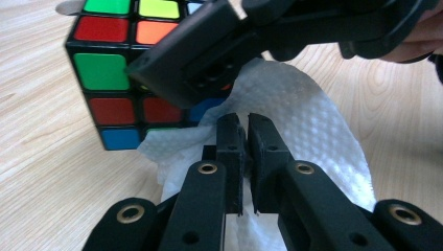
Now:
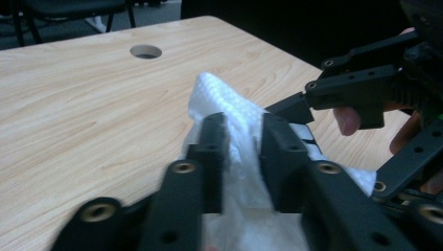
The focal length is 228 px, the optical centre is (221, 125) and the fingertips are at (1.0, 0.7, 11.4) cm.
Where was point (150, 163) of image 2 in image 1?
[83, 128]
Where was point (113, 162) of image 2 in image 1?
[37, 134]
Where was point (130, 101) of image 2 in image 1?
[56, 65]
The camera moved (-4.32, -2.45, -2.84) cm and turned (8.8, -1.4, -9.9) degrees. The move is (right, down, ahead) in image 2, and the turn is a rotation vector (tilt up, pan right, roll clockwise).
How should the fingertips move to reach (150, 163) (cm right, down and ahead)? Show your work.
In image 1: (83, 128)
Lens distortion: small
With the camera's turn undone = (83, 128) rotated by (-8.8, 1.4, 9.9) degrees = (88, 140)
Shift in x = 88 − 150 = -62 px
Pixels from centre = 88 − 221 = -133 px
Depth = (focal length × move right − pixels from centre × move ahead) / shift = (228 × (-4.32) − (-133) × (-2.84)) / (-62) = (-984.96 − 377.72) / (-62) = -1362.68 / (-62) = 22.0 cm
Right of the camera = (x − centre x) × depth / focal length = (150 − 221) × 22.0 / 228 = -6.9 cm
Down from the camera = (y − centre y) × depth / focal length = (163 − 125) × 22.0 / 228 = 3.7 cm
Offset = (right, down, depth) − fingertips = (-6.9, 3.7, 22.0) − (1.0, 0.7, 11.4) = (-7.9, 3.0, 10.6) cm
Between the fingers? no
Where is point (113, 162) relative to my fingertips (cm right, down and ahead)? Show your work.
In image 1: (37, 134)
Lens distortion: small
With the camera's turn undone = (37, 134) rotated by (-8.8, 1.4, 9.9) degrees = (43, 138)
Shift in x = 43 − 113 = -70 px
Pixels from centre = 43 − 221 = -178 px
Depth = (focal length × move right − pixels from centre × move ahead) / shift = (228 × (-4.32) − (-178) × (-2.84)) / (-70) = (-984.96 − 505.52) / (-70) = -1490.48 / (-70) = 21.3 cm
Right of the camera = (x − centre x) × depth / focal length = (113 − 221) × 21.3 / 228 = -10.1 cm
Down from the camera = (y − centre y) × depth / focal length = (162 − 125) × 21.3 / 228 = 3.5 cm
Offset = (right, down, depth) − fingertips = (-10.1, 3.5, 21.3) − (1.0, 0.7, 11.4) = (-11.1, 2.8, 9.9) cm
Between the fingers? no
